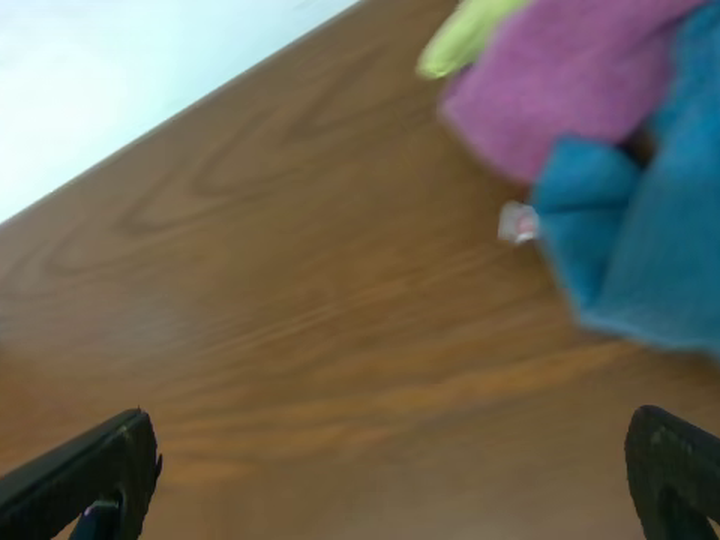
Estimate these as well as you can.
whats the distance gripper tips -> the cloth at column 707, row 246
I need it in cm. Tell me briefly.
Looks like 16.8 cm.
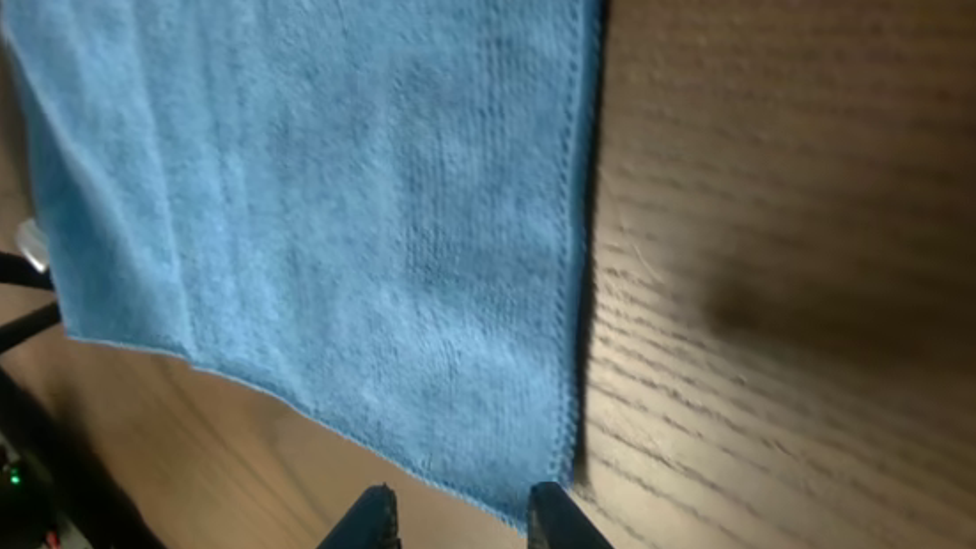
whats the distance gripper tips -> the cloth at column 309, row 158
I need it in cm. Tell me briefly.
Looks like 11.1 cm.
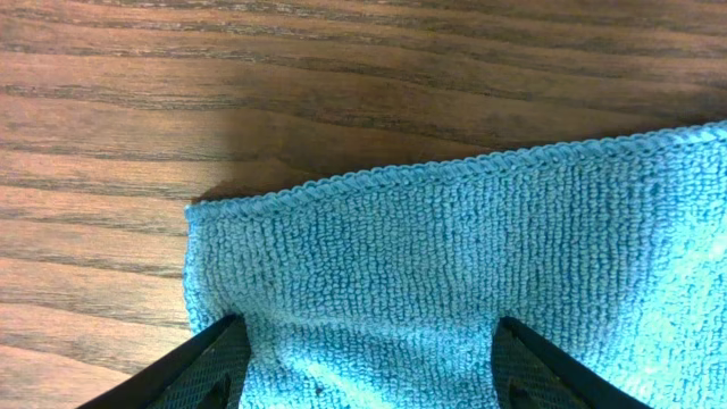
whats the distance gripper tips -> the cloth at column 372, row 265
I need it in cm. Tell me briefly.
Looks like 2.1 cm.
